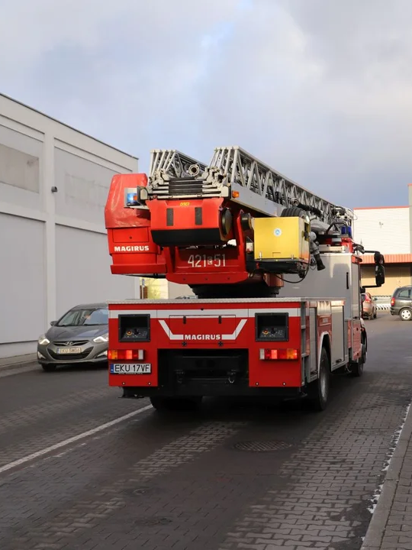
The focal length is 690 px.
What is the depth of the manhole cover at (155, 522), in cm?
517.0
